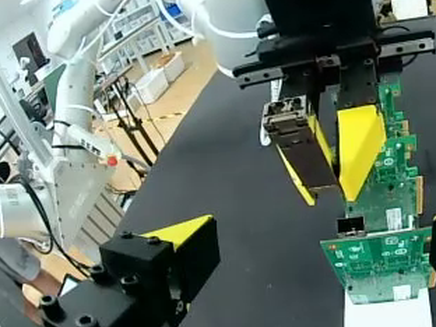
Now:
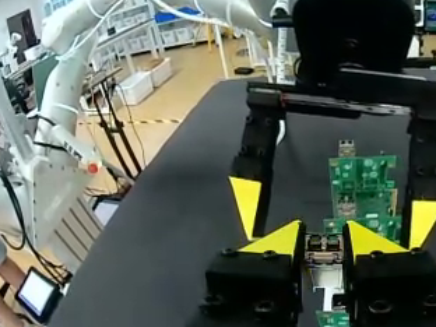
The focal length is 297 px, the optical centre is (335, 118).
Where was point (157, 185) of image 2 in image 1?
[174, 163]
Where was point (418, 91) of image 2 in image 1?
moved
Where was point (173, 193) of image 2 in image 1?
[191, 167]
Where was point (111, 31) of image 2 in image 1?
[118, 35]
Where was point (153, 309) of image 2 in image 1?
hidden
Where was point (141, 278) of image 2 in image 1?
hidden
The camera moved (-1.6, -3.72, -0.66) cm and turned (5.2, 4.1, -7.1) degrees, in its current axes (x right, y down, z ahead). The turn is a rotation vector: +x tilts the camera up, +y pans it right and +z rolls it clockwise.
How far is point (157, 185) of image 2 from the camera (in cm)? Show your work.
Same point in image 1: (174, 163)
Lens distortion: too large to triangulate
Depth ≈ 46.7 cm
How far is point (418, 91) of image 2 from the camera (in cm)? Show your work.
Same point in image 1: it moved, so can't triangulate
Depth ≈ 15.5 cm
